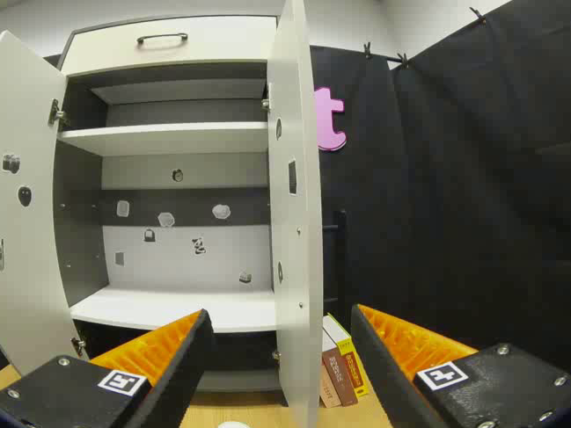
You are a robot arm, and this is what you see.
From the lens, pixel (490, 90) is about 66 centimetres away.
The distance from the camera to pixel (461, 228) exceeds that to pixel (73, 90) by 41 centimetres.
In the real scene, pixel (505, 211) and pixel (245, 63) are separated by 88 centimetres, point to point.
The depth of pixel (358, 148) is 100 centimetres.
